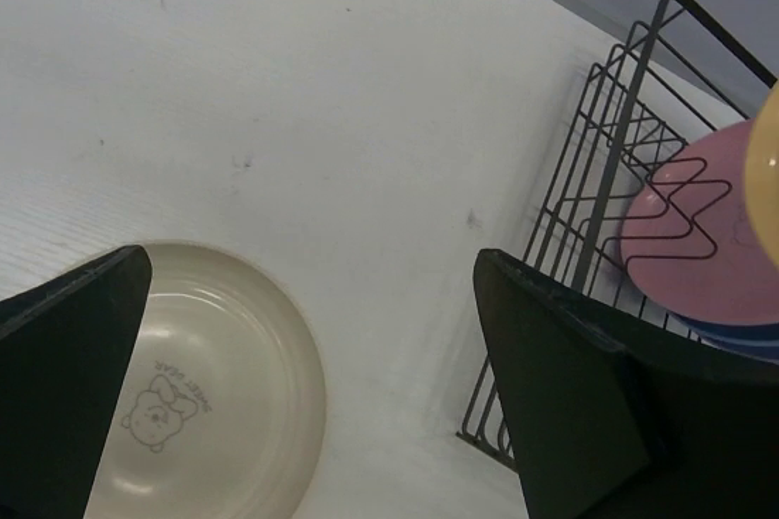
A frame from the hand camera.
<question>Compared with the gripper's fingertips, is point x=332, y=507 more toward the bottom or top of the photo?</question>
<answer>Point x=332, y=507 is closer to the bottom edge than the gripper's fingertips.</answer>
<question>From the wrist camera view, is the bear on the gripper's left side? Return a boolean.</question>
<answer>True</answer>
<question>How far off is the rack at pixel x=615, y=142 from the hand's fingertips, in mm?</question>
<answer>My estimate: 328mm.</answer>
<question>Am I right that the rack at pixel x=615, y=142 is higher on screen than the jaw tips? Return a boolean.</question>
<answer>True.</answer>
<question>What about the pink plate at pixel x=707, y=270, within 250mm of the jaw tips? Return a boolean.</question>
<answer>False</answer>
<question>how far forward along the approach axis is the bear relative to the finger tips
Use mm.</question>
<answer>Roughly 25mm.</answer>
